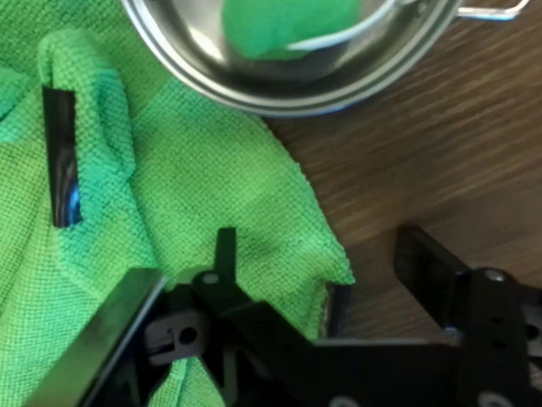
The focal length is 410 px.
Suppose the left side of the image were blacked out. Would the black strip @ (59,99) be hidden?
yes

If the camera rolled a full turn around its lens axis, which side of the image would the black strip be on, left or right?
left

